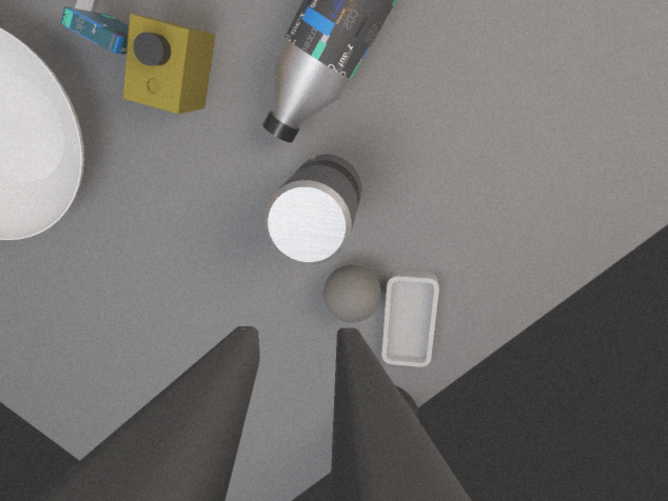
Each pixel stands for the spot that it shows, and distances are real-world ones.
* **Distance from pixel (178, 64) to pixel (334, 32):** 12.7 cm
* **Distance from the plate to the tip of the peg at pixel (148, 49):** 1.4 cm
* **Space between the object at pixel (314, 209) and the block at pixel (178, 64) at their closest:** 10.5 cm
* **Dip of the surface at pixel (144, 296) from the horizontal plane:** 0°
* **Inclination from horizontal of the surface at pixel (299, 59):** 15°
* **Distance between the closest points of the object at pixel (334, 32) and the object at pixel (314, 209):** 2.2 cm
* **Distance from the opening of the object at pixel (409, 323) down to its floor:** 1.2 cm
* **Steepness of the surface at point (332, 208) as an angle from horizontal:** 0°
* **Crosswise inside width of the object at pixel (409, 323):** 4.2 cm
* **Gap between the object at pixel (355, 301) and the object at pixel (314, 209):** 4.1 cm
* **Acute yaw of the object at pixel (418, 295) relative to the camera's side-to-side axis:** 88°
